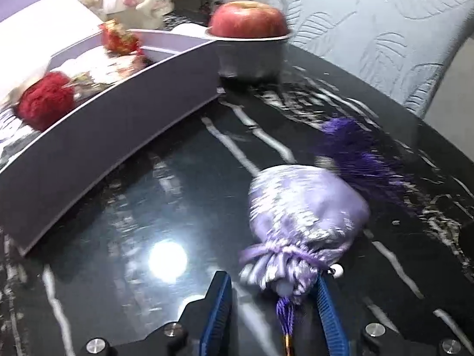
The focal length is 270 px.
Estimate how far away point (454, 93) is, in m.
1.104
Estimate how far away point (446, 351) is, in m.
0.059
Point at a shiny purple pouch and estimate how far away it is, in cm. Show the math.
Location: (307, 215)
Opposite edges: (250, 226), (353, 238)
Size in pixels = √((353 − 250)² + (238 − 226)²) = 104 px
True size ≈ 5.0 cm
Distance = focal length × true size / size in pixels = 270 × 5.0 / 104 = 13.0 cm
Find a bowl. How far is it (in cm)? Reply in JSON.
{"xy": [244, 59], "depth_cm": 22.0}
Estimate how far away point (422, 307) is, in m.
0.126
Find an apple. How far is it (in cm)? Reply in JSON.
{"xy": [242, 18], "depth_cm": 19.3}
